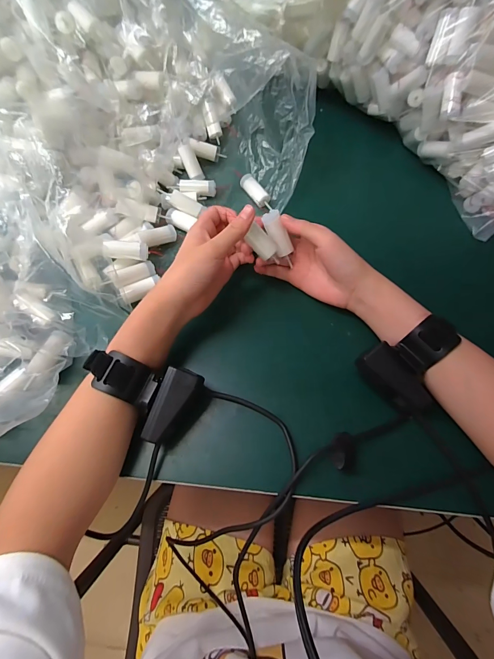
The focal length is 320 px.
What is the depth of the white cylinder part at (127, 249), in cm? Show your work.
Opposite edges: (101, 248), (148, 252)
Physical size ≈ 5.4 cm
Size in the image = sqrt((148 - 101)^2 + (252 - 248)^2) = 47 px
Depth = focal length * physical size / size in the image = 320 * 5.4 / 47 = 36.8 cm
